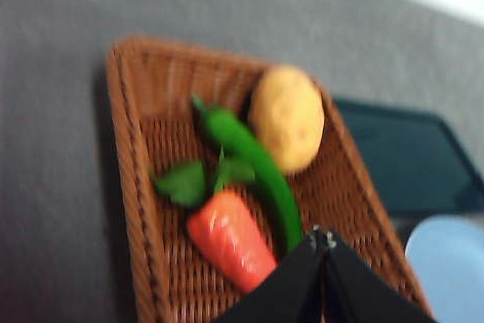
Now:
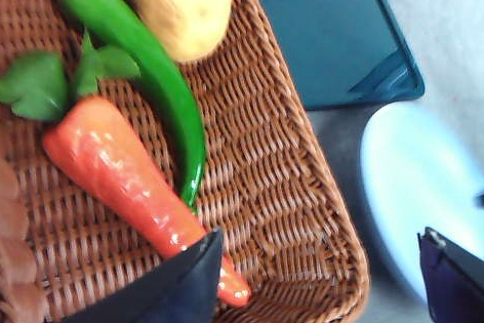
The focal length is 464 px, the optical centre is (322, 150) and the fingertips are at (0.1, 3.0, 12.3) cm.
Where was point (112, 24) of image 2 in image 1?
[238, 142]
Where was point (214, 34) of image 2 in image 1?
[310, 151]
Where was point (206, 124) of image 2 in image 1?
[302, 221]
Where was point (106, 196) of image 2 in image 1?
[228, 267]
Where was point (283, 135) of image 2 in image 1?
[365, 230]
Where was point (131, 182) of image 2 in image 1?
[248, 256]
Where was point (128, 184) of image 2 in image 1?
[246, 258]
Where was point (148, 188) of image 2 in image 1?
[260, 262]
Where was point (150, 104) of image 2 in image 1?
[260, 203]
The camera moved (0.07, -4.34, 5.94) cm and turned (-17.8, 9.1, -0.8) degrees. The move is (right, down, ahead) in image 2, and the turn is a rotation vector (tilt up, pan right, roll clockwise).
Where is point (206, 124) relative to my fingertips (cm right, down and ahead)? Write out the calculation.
Same point in image 1: (302, 221)
Lens distortion: small
Without the rotation = (302, 221) rotated by (17.8, -9.1, 0.8) degrees = (226, 75)
Parallax in y = 75 - 124 = -49 px
Pixels from centre = 75 - 150 = -75 px
Depth = (focal length * move down - pixels from centre * move ahead) / parallax = (464 * (-4.34) - (-75) * 5.94) / (-49) = (-2013.76 - (-445.5)) / (-49) = -1568.26 / (-49) = 32.0 cm
Right of the camera = (x - centre x) * depth / focal length = (206 - 322) * 32.0 / 464 = -8.0 cm
Down from the camera = (y - centre y) * depth / focal length = (124 - 150) * 32.0 / 464 = -1.8 cm
From the fingertips = (right, down, depth) - fingertips = (-8.0, -1.8, 32.0) - (0.1, 3.0, 12.3) = (-8.1, -4.8, 19.7) cm
Is that point where the fingertips would close? no
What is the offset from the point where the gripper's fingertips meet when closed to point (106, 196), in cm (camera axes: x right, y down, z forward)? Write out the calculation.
Same point in image 1: (228, 267)
Lens distortion: small
Without the rotation = (228, 267) rotated by (17.8, -9.1, 0.8) degrees = (151, 120)
Parallax in y = 120 - 196 = -76 px
Pixels from centre = 120 - 150 = -30 px
Depth = (focal length * move down - pixels from centre * move ahead) / parallax = (464 * (-4.34) - (-30) * 5.94) / (-76) = (-2013.76 - (-178.2)) / (-76) = -1835.56 / (-76) = 24.2 cm
Right of the camera = (x - centre x) * depth / focal length = (106 - 322) * 24.2 / 464 = -11.3 cm
Down from the camera = (y - centre y) * depth / focal length = (196 - 150) * 24.2 / 464 = 2.4 cm
From the fingertips = (right, down, depth) - fingertips = (-11.3, 2.4, 24.2) - (0.1, 3.0, 12.3) = (-11.4, -0.6, 11.9) cm
Is that point where the fingertips would close? no
